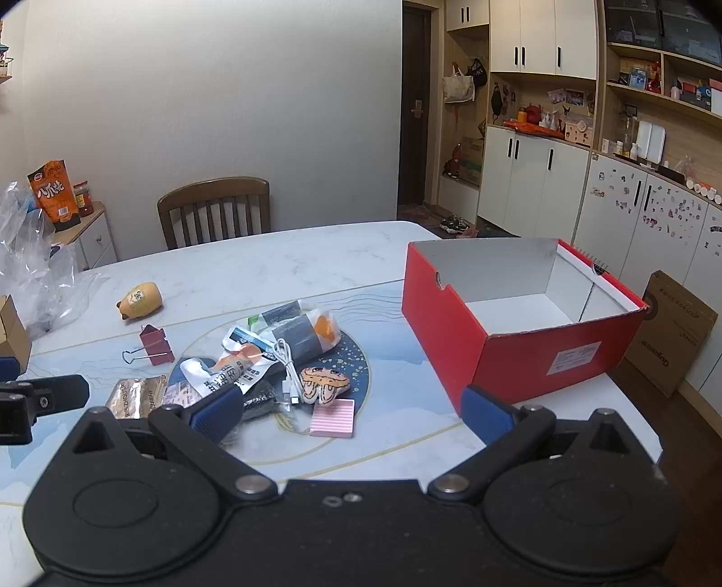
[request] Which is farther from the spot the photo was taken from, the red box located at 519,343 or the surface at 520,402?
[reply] I'd go with the surface at 520,402.
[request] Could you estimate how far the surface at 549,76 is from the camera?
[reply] Its depth is about 159.5 cm.
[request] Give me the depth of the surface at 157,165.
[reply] I'd estimate 105.7 cm.
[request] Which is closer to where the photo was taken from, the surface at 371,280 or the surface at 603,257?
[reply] The surface at 371,280 is closer.
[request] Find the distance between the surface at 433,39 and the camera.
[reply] Roughly 238.9 cm from the viewpoint.
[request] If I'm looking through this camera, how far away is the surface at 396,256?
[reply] Close to 65.0 cm.
